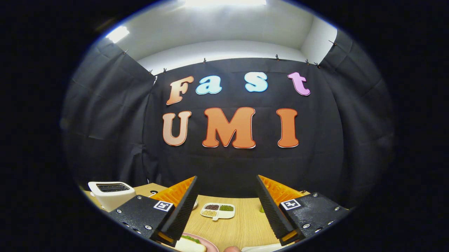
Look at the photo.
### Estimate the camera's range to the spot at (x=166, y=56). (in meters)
That's 1.212 m.

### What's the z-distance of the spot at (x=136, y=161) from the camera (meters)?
Roughly 0.816 m from the viewpoint.

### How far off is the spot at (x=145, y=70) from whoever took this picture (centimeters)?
99.0 cm from the camera.

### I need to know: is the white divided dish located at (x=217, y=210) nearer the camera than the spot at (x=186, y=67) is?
Yes

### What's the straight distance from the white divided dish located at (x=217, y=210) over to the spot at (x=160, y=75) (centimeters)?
About 166.4 cm.

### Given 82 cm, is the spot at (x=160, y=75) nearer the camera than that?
No

